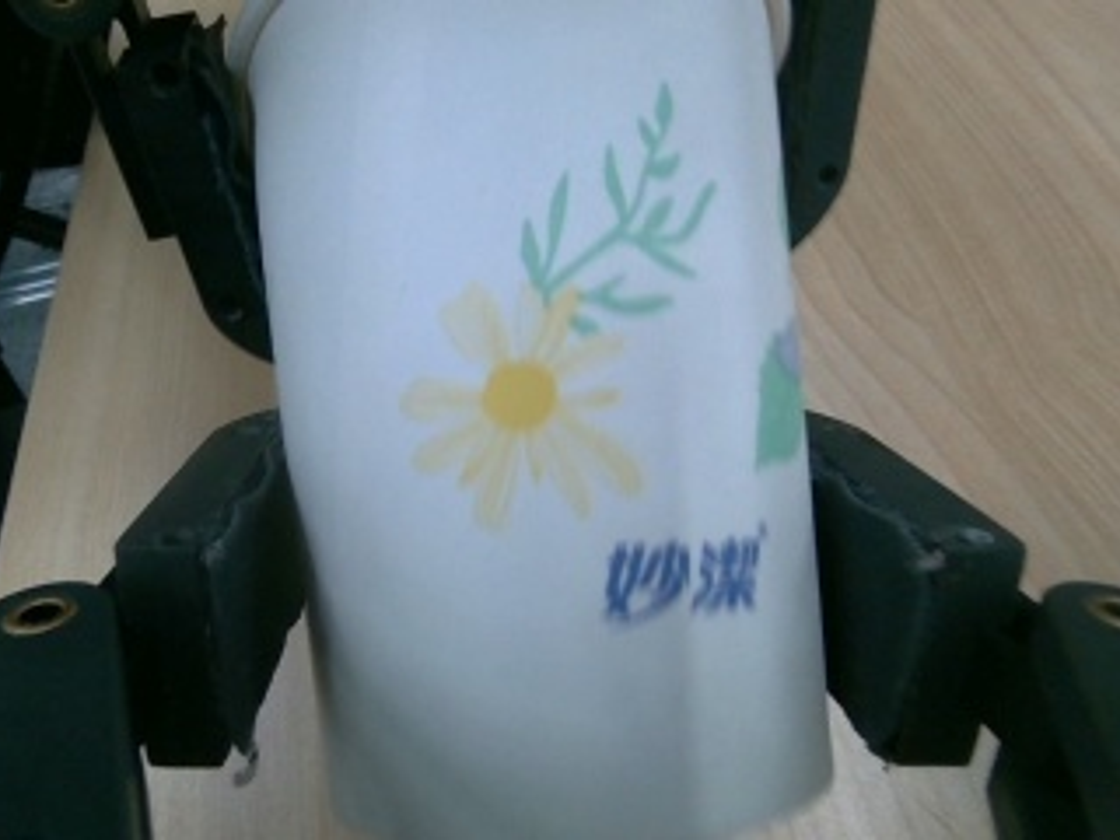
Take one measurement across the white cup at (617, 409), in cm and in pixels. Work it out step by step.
Physical size ≈ 5.0 cm
Endpoints: (283, 433), (800, 397)
Size in pixels = sqrt((800 - 283)^2 + (433 - 397)^2) = 518 px
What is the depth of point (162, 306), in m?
0.250
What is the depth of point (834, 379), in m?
0.195
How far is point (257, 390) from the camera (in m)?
0.224
